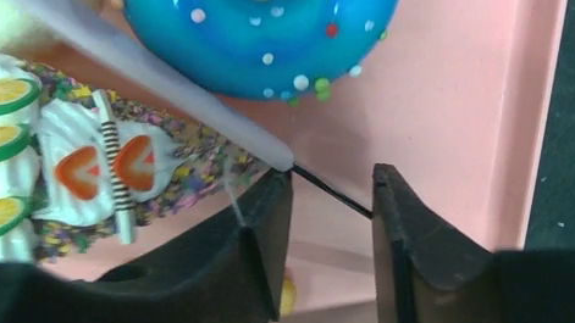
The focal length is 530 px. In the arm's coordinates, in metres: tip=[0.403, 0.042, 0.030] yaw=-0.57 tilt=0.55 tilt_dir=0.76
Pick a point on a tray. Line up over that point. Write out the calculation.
Tray: pixel (440, 113)
Going straight down, the gripper lands at: (322, 155)
Gap right in the image ≈ 0.036 m
Gap up in the image ≈ 0.011 m
Image right, in the arm's axes = (cos(yaw), sin(yaw)) = (cos(-0.57), sin(-0.57)) = (0.842, -0.540)
Image up, in the arm's axes = (-sin(yaw), cos(yaw)) = (0.540, 0.842)
Move = gap right × image right + gap up × image up = 0.036 × (0.842, -0.540) + 0.011 × (0.540, 0.842) = (0.036, -0.010) m
Goal = tip + move = (0.403, 0.042) + (0.036, -0.010) = (0.439, 0.032) m
Length of the move = √(0.036² + (-0.010)²) = 0.037 m
Lined up already (within 0.02 m)? 0.037 ≥ 0.02, so no
